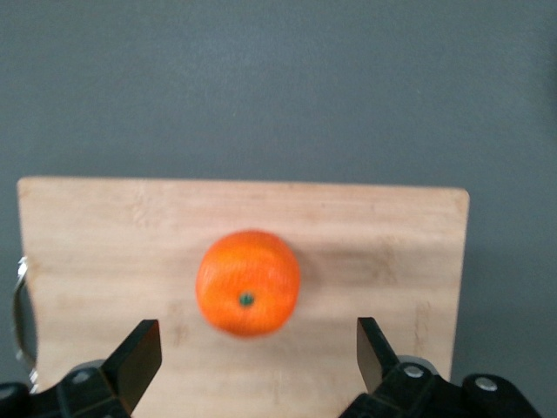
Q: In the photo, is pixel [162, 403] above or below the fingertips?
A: In the photo, pixel [162, 403] is below the fingertips.
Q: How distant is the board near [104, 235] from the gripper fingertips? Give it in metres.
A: 0.157 m in a straight line.
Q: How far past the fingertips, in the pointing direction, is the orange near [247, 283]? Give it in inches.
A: Approximately 1.4 in.
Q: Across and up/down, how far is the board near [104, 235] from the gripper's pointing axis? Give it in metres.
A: Go 0.122 m left and 0.037 m up.
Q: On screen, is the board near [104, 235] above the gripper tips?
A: Yes.
